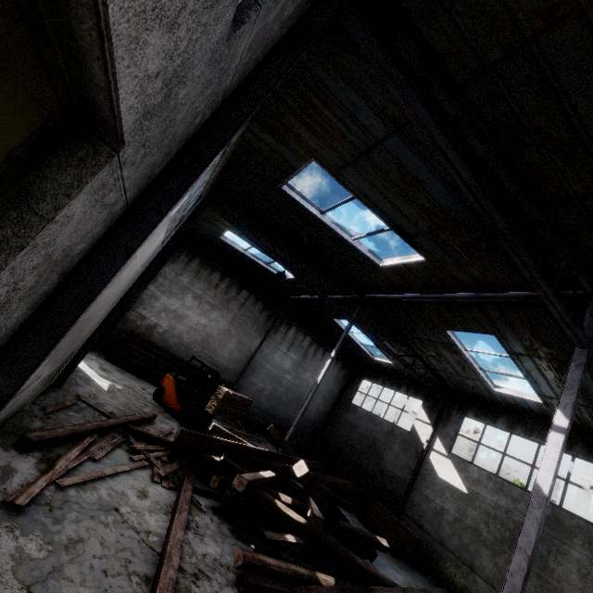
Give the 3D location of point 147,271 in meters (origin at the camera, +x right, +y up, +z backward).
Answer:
(-4.85, 0.83, -9.68)

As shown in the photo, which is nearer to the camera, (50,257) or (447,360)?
(50,257)

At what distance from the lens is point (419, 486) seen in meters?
14.9

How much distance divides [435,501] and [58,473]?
50.2ft

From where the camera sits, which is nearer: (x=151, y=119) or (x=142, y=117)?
(x=142, y=117)

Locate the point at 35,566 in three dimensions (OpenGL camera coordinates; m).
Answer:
(-3.15, -3.26, -3.58)

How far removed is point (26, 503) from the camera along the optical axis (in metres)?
4.18

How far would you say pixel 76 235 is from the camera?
1846mm

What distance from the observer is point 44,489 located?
4742 millimetres

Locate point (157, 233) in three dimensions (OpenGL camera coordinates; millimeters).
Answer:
(-2699, 1219, -5777)

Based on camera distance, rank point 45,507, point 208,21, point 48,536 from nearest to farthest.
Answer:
point 208,21 → point 48,536 → point 45,507

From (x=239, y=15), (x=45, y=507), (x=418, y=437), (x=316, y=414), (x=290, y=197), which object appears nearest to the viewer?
(x=239, y=15)

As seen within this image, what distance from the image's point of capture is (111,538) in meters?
4.61

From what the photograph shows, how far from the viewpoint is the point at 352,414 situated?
21.0 metres

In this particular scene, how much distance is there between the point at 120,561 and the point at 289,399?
17160 mm

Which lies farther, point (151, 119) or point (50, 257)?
point (50, 257)

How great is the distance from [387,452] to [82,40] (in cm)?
1999

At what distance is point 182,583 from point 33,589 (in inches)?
82.0

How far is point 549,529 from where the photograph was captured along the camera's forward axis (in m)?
10.7

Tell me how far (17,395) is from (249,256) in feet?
42.2

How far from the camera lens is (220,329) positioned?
1883 centimetres

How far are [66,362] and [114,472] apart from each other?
360 centimetres

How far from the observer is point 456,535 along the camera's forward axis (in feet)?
41.4
